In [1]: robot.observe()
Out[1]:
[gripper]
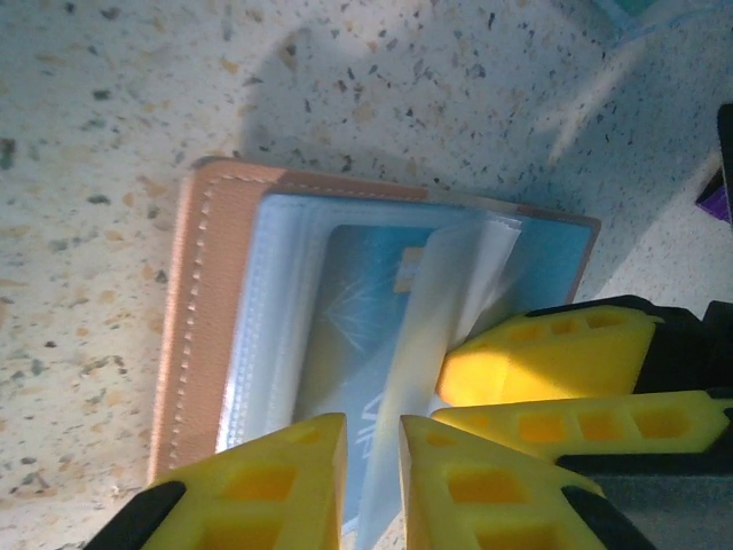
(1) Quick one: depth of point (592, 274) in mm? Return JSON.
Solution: {"estimate_mm": 202}
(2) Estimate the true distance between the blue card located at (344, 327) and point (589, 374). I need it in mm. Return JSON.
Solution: {"estimate_mm": 78}
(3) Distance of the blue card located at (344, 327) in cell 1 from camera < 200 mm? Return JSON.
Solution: {"estimate": true}
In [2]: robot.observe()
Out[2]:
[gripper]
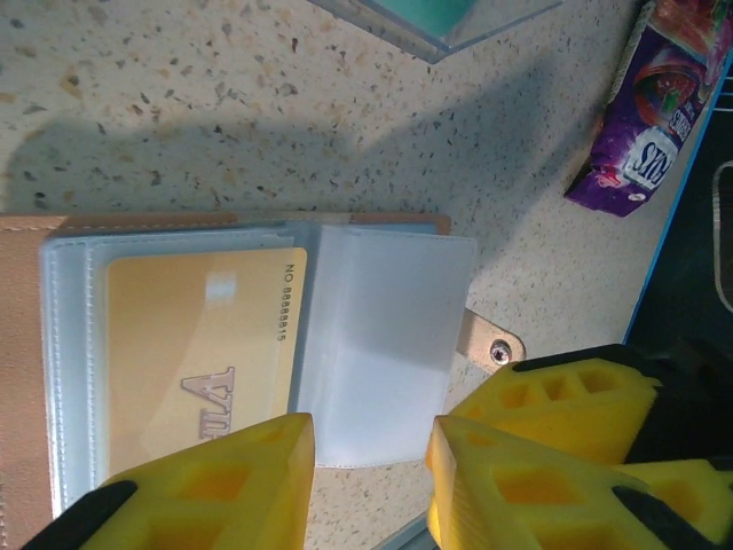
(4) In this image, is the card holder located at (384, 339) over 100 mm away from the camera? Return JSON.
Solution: {"estimate": true}
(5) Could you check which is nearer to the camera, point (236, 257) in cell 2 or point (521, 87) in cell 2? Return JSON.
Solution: {"estimate": "point (236, 257) in cell 2"}
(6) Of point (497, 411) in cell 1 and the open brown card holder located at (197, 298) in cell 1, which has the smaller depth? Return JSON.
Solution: {"estimate": "open brown card holder located at (197, 298) in cell 1"}
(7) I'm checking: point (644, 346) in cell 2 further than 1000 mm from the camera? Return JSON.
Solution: {"estimate": false}
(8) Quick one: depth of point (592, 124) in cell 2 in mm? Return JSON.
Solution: {"estimate_mm": 283}
